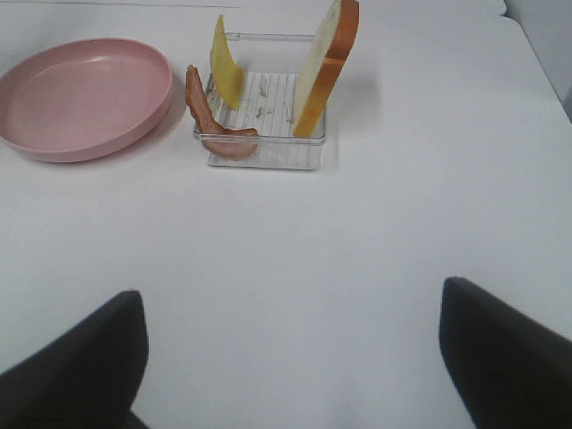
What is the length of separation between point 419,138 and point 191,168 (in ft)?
0.83

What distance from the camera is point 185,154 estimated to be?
1.610 ft

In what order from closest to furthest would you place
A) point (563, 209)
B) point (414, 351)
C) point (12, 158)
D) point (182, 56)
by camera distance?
point (414, 351), point (563, 209), point (12, 158), point (182, 56)

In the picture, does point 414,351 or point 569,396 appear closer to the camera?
point 569,396

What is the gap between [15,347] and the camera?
36.2 centimetres

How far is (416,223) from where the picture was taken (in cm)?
43.1

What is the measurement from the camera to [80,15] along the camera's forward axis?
665 mm

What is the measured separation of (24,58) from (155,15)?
0.19 metres

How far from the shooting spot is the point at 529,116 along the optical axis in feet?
1.71

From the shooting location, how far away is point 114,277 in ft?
1.31

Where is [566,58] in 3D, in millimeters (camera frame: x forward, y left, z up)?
(524, -326, 182)

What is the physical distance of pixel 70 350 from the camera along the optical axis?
88 millimetres

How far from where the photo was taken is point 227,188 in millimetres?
460

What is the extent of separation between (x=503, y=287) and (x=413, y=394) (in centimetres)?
12.6

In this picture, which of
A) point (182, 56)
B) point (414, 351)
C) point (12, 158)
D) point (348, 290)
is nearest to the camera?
point (414, 351)

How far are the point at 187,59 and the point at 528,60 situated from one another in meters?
0.45

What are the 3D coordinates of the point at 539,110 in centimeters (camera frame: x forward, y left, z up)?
(52.7, -29.6, 12.2)

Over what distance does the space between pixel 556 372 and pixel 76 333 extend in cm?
8.9

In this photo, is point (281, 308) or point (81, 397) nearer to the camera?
point (81, 397)

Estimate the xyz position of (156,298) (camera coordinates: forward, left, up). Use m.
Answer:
(0.386, 0.110, -0.071)

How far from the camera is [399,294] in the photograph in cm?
38.5

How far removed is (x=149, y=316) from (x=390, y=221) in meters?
0.23

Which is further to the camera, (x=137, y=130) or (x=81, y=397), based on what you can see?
(x=137, y=130)
